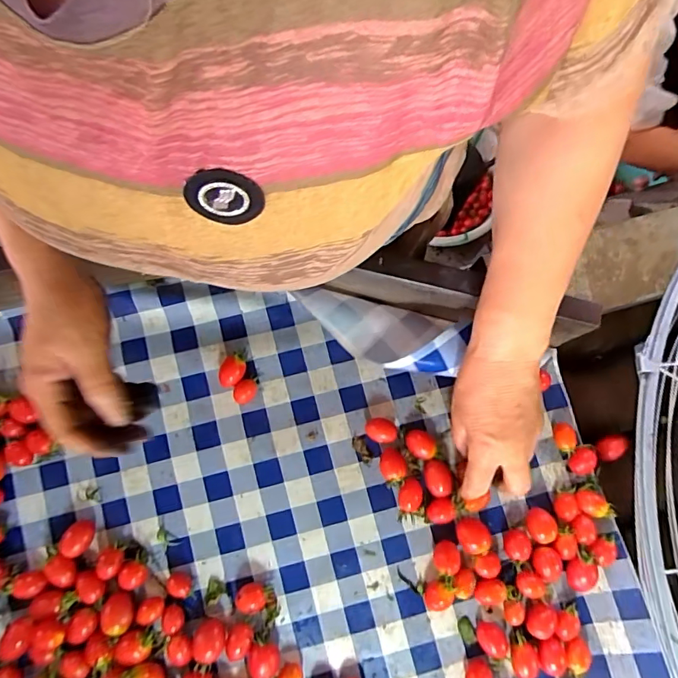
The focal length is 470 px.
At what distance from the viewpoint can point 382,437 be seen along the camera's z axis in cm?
44.4

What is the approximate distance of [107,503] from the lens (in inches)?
17.03

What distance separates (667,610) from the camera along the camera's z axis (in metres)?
0.397

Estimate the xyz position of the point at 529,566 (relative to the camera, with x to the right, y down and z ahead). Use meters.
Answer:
(0.174, 0.210, 0.422)

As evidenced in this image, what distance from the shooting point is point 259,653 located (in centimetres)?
39.3

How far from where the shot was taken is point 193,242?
9.86 inches

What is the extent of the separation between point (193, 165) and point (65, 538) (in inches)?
14.48

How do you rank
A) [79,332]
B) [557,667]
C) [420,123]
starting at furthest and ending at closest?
[557,667] → [79,332] → [420,123]

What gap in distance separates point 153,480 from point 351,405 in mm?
201

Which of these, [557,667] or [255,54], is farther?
[557,667]

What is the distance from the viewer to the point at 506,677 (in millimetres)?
415

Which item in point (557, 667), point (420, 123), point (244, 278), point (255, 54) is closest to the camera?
point (255, 54)

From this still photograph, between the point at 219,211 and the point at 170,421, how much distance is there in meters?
0.281

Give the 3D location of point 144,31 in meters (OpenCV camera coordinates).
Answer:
(-0.070, -0.109, 0.175)

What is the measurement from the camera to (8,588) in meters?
0.397

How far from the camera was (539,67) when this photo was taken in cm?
19.9

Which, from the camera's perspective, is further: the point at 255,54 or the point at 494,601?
the point at 494,601

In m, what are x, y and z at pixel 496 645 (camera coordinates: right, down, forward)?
(0.140, 0.275, 0.406)

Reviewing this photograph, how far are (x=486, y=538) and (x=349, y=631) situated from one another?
0.152 meters

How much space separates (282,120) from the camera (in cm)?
19.1

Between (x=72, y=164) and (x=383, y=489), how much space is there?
35.9 cm

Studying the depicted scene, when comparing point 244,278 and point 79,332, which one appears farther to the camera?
point 79,332

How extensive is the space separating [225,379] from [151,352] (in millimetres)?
81
